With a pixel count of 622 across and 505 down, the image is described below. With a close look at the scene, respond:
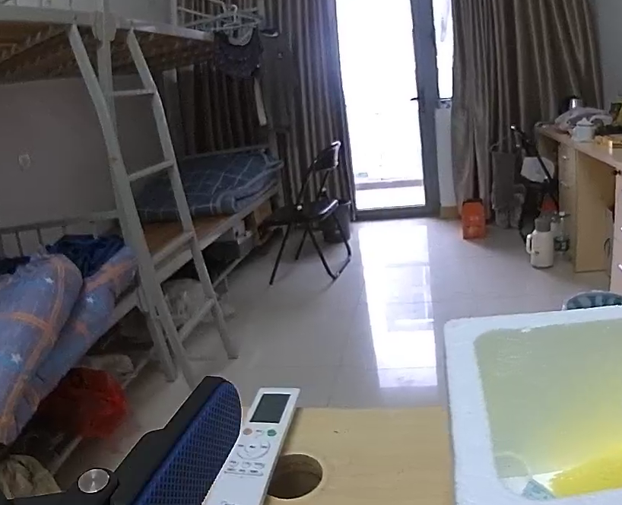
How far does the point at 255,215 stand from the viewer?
3.297m

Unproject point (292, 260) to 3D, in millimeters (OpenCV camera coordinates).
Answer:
(-126, 54, 3151)

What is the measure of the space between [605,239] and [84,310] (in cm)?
243.6

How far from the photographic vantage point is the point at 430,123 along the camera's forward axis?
346.0 cm

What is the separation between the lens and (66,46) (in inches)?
65.98

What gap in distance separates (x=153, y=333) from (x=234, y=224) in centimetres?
105.4

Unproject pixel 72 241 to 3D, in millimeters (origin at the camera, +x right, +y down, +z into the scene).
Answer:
(-950, -37, 1672)

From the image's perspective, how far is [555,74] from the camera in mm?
2932

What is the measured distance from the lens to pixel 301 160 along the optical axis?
3.642 meters

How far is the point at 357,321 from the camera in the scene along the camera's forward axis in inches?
87.52

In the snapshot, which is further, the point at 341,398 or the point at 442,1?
the point at 442,1

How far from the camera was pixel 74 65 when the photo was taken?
220.7 centimetres

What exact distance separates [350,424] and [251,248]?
2.828 metres

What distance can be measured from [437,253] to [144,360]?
6.151 feet

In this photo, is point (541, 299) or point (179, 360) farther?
point (541, 299)

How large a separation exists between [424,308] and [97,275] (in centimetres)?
150.0

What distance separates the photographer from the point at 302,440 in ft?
1.442

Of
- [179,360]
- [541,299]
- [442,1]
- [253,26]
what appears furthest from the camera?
[442,1]

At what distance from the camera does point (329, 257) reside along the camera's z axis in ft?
10.194

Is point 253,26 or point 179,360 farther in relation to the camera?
point 253,26

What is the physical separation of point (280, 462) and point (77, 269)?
1.269 m

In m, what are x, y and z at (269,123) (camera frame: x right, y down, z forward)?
(-0.320, -0.903, 3.256)

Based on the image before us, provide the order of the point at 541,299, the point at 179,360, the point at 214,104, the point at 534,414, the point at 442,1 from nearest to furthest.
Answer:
the point at 534,414
the point at 179,360
the point at 541,299
the point at 442,1
the point at 214,104
